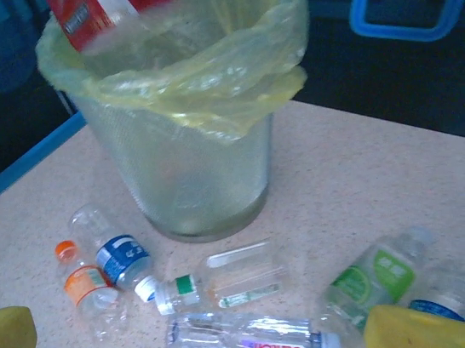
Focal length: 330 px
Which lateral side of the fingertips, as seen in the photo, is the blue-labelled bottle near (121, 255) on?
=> left
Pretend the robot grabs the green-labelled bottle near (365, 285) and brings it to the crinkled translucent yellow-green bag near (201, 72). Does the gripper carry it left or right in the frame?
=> left
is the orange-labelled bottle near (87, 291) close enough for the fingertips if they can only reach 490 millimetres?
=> yes
